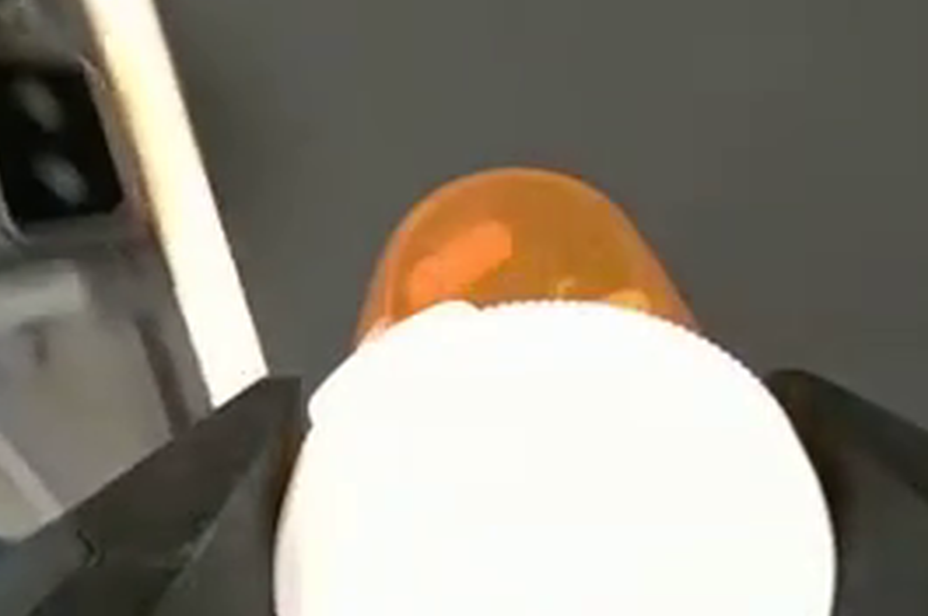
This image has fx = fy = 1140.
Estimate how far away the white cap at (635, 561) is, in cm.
8.9
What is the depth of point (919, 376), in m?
0.212
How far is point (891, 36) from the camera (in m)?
0.210
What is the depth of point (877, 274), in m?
0.213
